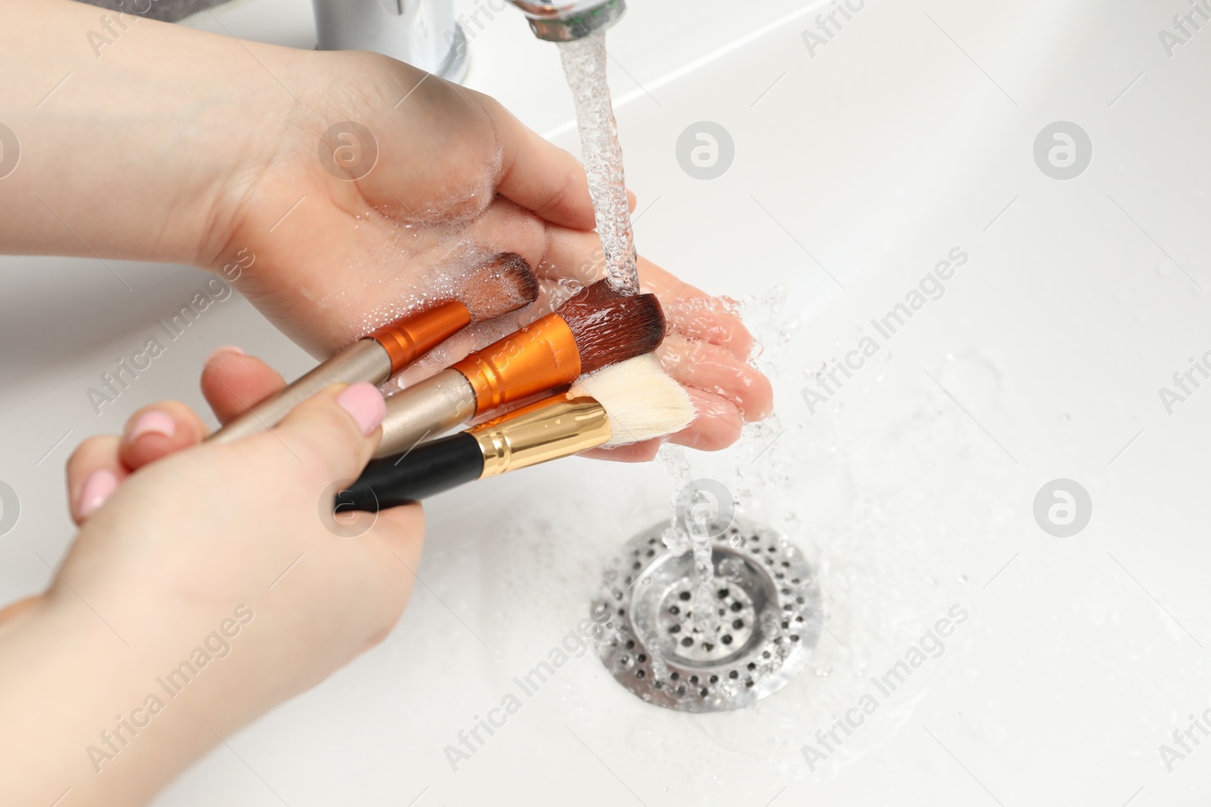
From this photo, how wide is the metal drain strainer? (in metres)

Roughly 0.070 meters.

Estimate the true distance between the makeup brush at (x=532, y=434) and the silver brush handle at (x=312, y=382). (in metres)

Roughly 0.061 meters.

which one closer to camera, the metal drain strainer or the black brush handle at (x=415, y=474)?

The black brush handle.

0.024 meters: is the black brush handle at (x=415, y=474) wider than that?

No.

